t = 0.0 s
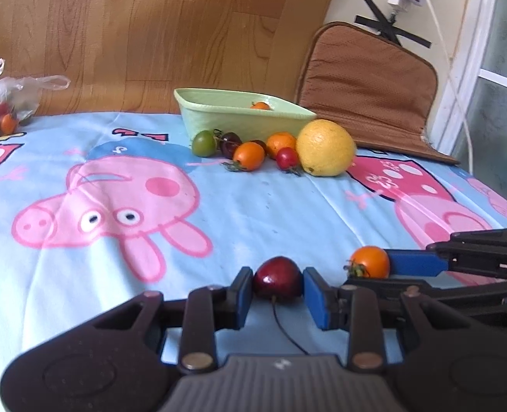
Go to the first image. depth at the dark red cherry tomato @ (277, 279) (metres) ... 0.143
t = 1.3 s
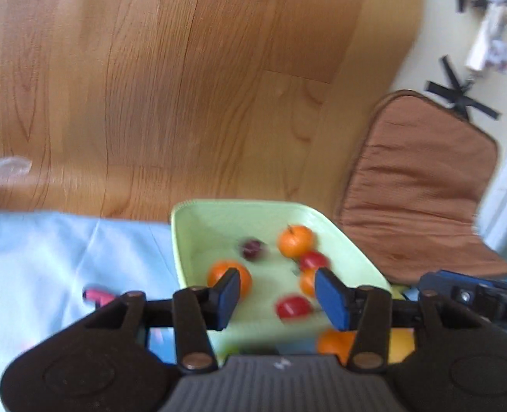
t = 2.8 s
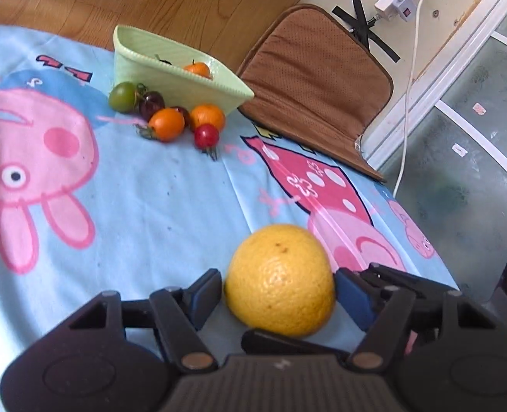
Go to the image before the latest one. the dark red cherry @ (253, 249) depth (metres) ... 0.307
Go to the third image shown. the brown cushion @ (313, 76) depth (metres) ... 0.538
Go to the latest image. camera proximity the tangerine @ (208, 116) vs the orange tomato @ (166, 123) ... orange tomato
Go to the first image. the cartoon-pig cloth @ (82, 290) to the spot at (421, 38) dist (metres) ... 0.777
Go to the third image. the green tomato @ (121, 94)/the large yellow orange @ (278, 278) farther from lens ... green tomato
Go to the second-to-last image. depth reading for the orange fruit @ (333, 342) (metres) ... 0.197
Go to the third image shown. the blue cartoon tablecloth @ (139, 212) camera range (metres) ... 0.175
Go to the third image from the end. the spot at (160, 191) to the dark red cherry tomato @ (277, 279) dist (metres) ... 0.141
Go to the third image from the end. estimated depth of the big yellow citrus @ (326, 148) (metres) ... 0.284
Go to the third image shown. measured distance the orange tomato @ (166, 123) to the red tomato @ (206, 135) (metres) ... 0.043
